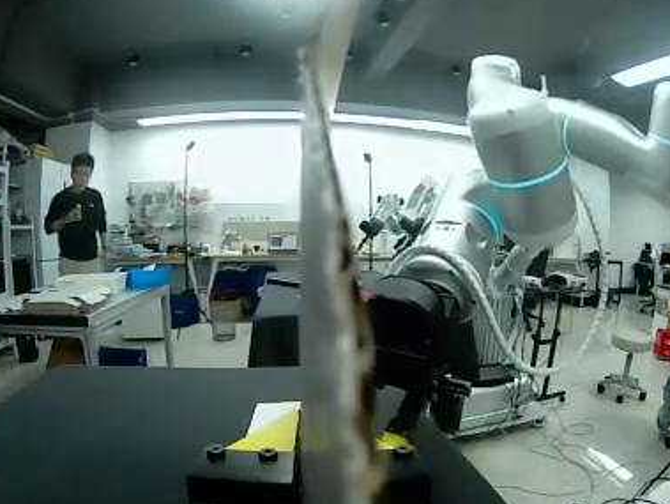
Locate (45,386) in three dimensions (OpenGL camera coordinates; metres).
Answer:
(-0.528, -0.236, -0.493)

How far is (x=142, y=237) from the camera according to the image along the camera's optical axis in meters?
4.177

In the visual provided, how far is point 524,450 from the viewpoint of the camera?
4.680 feet

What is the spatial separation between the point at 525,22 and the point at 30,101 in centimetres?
533.9

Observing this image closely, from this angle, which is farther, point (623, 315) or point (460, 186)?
point (623, 315)

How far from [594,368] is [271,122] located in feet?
14.677

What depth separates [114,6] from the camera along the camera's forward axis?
2502 millimetres

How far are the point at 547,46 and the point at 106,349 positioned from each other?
513.9 cm

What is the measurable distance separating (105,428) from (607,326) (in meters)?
4.733

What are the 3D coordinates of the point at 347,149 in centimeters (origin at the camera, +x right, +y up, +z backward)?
(17.3, 134.7, -475.9)

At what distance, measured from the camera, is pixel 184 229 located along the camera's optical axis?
4.117 metres

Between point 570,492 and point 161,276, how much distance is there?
7.281 ft

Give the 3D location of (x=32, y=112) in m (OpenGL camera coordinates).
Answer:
(-3.330, 1.688, -2.937)

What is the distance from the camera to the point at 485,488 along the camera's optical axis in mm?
309

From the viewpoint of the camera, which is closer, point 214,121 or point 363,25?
point 363,25

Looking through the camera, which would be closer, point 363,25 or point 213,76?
point 363,25

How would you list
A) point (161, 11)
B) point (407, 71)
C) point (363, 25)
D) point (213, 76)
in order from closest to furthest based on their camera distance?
point (161, 11)
point (363, 25)
point (213, 76)
point (407, 71)

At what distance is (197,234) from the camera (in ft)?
14.448

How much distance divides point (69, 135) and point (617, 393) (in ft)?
19.100

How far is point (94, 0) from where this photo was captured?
2313 millimetres

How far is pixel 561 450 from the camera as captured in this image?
1.375m

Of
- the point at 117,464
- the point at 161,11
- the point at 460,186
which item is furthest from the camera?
the point at 161,11

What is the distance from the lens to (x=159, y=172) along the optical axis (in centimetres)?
432.9
